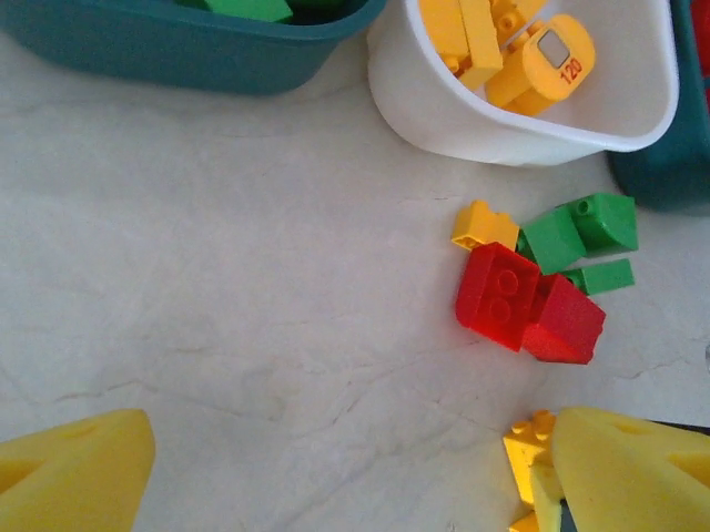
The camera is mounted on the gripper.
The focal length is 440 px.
Would the red lego at pixel (496, 290) appear on the left or right if this photo were shown unmirrored?
right
Should a centred tool travel towards or away from the right side of the frame to grab the red lego at pixel (496, 290)?
towards
